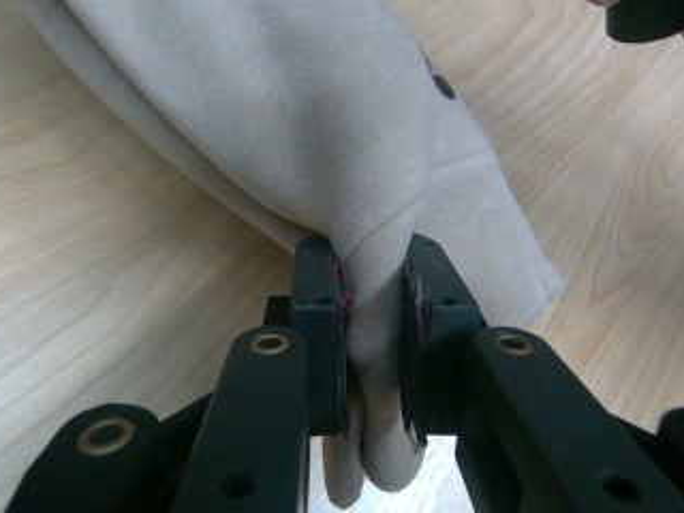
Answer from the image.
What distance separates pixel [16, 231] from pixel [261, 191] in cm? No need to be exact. Pixel [16, 231] and pixel [261, 191] sit about 10 cm from each other.
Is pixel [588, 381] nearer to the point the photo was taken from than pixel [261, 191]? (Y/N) N
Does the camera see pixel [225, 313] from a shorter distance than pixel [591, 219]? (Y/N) Y
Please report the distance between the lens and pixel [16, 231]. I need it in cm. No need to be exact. From where the picture was taken, pixel [16, 231] is about 14 cm away.
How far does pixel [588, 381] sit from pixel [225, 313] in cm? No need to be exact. As the crow flies, pixel [225, 313] to pixel [588, 381] is 14 cm.
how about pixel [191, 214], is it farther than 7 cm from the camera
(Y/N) Y
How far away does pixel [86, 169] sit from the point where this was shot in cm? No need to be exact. The distance between the lens and pixel [86, 169] is 16 cm.
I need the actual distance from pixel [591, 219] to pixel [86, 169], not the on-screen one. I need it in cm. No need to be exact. The estimated distance from pixel [86, 169] to pixel [591, 219] is 22 cm.
